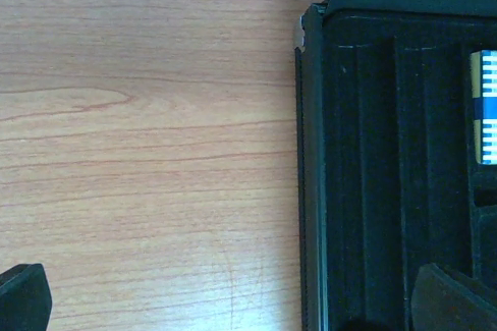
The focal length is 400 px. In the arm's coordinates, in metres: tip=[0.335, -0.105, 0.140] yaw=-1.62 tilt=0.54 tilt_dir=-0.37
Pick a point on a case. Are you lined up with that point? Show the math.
Case: at (398, 197)
Where the gripper would land: (187, 224)
Gap right in the picture ≈ 0.119 m
Gap up in the picture ≈ 0.015 m
Picture right, in the arm's axes = (cos(yaw), sin(yaw)) = (cos(-1.62), sin(-1.62)) = (-0.049, -0.999)
Picture up, in the arm's axes = (-sin(yaw), cos(yaw)) = (0.999, -0.049)
Move = gap right × picture right + gap up × picture up = 0.119 × (-0.049, -0.999) + 0.015 × (0.999, -0.049) = (0.009, -0.120) m
New position = tip + move = (0.335, -0.105) + (0.009, -0.120) = (0.344, -0.225) m
Distance to move = √(0.009² + (-0.120)²) = 0.120 m
Lined up (within 0.02 m)? 0.120 ≥ 0.02, so no
